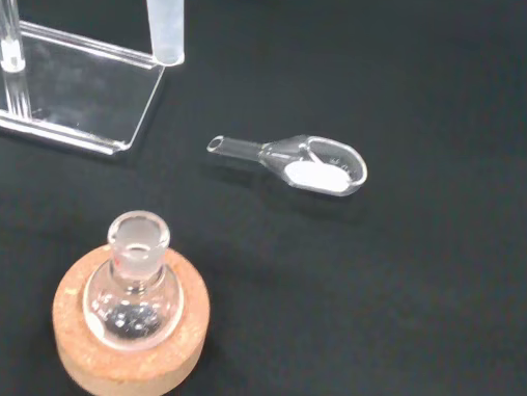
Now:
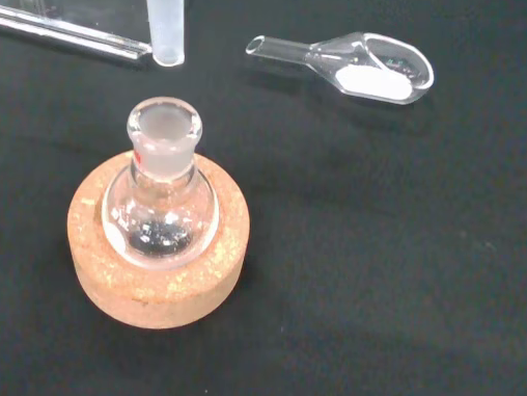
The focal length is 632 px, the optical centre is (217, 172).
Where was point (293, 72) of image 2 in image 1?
[247, 166]
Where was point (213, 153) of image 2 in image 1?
[178, 243]
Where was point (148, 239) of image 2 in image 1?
[123, 324]
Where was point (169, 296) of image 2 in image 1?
[141, 375]
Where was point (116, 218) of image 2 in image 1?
[96, 309]
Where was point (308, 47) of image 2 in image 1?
[261, 146]
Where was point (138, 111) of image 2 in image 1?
[117, 223]
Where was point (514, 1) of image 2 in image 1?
[436, 102]
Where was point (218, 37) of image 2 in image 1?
[183, 135]
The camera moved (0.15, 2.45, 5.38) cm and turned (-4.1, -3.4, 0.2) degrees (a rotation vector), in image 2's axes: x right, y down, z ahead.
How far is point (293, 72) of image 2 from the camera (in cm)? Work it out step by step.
Match in image 1: (247, 166)
Lens distortion: small
Corrected for the turn = (247, 166) rotated by (4.1, 3.4, -0.2) degrees = (285, 120)
Parallax in y = 120 − 72 = 48 px
Pixels from centre = 120 − 172 = -52 px
Depth = (focal length × move down − pixels from centre × move ahead) / parallax = (632 × 2.45 − (-52) × 5.38) / 48 = (1548.4 − (-279.76)) / 48 = 1828.16 / 48 = 38.1 cm
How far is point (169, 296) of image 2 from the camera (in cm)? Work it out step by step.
Match in image 1: (141, 375)
Lens distortion: small
Corrected for the turn = (141, 375) rotated by (4.1, 3.4, -0.2) degrees = (181, 325)
Parallax in y = 325 − 296 = 29 px
Pixels from centre = 325 − 172 = 153 px
Depth = (focal length × move down − pixels from centre × move ahead) / parallax = (632 × 2.45 − 153 × 5.38) / 29 = (1548.4 − 823.14) / 29 = 725.26 / 29 = 25.0 cm
